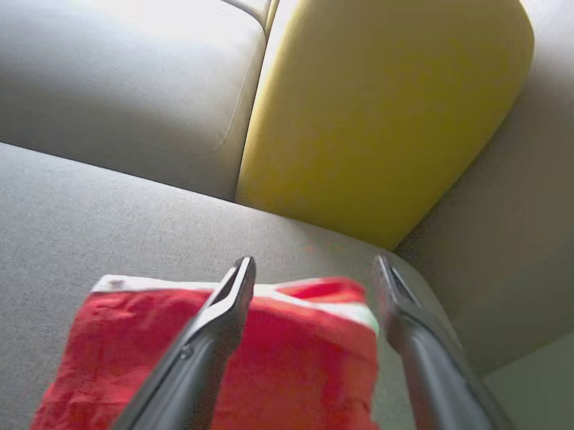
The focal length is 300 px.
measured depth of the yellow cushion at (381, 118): 14 inches.
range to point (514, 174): 14 inches.
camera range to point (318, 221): 18 inches.
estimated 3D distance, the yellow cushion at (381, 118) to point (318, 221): 7 inches.
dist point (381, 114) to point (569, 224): 9 inches.
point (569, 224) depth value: 11 inches.
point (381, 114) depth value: 14 inches.
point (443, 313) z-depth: 16 inches.
